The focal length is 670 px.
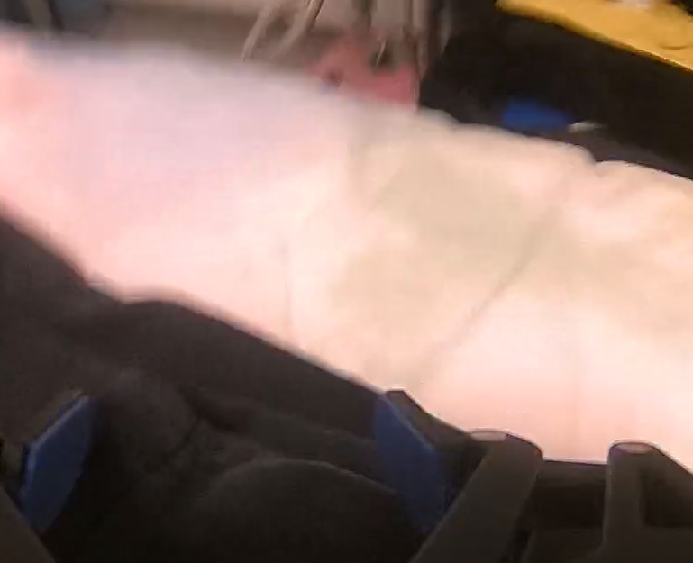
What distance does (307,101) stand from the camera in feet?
1.161

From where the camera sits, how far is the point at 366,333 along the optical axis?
0.877 feet

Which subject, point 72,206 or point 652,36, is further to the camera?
point 652,36

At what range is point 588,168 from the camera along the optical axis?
33.7cm

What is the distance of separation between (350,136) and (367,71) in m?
0.862

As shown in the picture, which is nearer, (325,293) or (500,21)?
(325,293)

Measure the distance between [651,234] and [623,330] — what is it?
0.059 m

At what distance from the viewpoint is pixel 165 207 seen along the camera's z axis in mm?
303

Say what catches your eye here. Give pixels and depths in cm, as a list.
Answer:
- white quilted bed cover [429, 240]: 29.4 cm

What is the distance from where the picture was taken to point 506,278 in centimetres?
28.3

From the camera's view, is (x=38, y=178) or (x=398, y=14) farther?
(x=398, y=14)

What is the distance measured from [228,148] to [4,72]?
170 millimetres

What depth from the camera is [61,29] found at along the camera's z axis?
5.278ft

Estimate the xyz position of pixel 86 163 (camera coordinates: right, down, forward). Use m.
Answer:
(-0.131, -0.060, 0.319)

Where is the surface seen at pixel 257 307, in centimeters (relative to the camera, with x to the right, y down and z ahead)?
(-3.6, 1.1, 27.3)

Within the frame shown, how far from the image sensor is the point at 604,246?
29.4cm

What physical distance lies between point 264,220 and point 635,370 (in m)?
0.174

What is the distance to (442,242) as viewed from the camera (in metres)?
0.293
